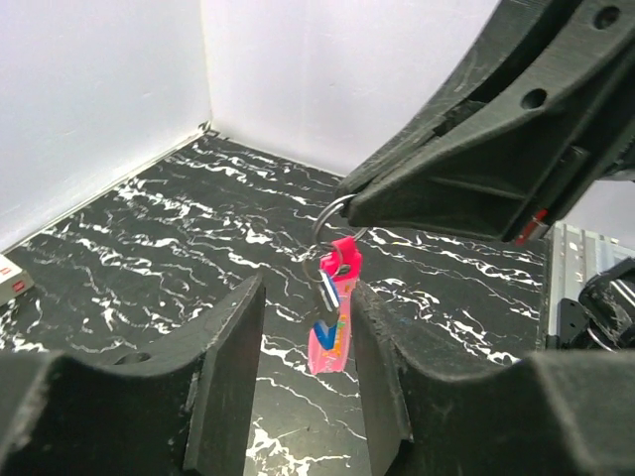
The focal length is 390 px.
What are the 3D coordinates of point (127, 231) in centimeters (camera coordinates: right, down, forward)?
(-28.3, -1.4, 60.1)

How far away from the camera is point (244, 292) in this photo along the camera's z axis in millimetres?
128

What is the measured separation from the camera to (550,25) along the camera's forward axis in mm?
153

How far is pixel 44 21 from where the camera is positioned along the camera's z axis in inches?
21.00

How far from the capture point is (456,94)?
159 millimetres

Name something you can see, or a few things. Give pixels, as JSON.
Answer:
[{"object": "short red-pink strap", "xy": [330, 363]}, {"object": "small thin metal keyring", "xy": [332, 210]}]

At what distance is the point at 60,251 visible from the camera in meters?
0.560

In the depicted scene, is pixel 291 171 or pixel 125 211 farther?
pixel 291 171

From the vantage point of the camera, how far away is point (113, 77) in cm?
65.3

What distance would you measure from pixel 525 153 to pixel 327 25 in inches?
23.31

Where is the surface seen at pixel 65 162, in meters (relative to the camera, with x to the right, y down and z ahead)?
(-0.396, -0.127, 0.625)

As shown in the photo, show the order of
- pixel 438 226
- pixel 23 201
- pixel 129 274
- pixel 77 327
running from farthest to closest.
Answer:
pixel 23 201 → pixel 129 274 → pixel 77 327 → pixel 438 226

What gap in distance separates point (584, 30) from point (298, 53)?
0.643 meters

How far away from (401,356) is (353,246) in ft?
0.315

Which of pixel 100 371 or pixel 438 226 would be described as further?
pixel 438 226

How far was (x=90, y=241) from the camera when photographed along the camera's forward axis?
58.0cm

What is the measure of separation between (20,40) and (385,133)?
1.859 feet

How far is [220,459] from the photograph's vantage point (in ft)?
0.291
